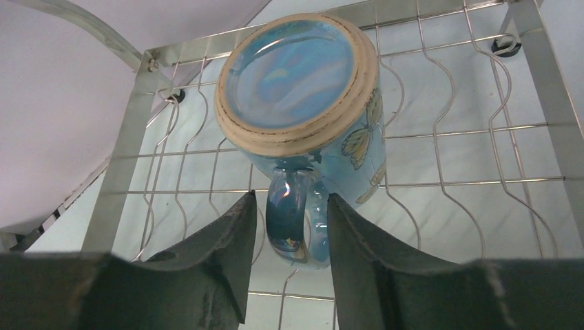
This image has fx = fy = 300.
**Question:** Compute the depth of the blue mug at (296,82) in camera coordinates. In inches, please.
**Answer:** 5.6 in

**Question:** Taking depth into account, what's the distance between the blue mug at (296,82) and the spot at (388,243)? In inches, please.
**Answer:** 3.4 in

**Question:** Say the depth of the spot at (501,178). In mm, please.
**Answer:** 220 mm

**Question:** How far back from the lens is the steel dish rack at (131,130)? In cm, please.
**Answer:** 31.8 cm

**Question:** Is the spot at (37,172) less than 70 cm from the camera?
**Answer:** yes

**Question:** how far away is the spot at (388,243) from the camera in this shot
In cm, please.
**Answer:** 8.6 cm

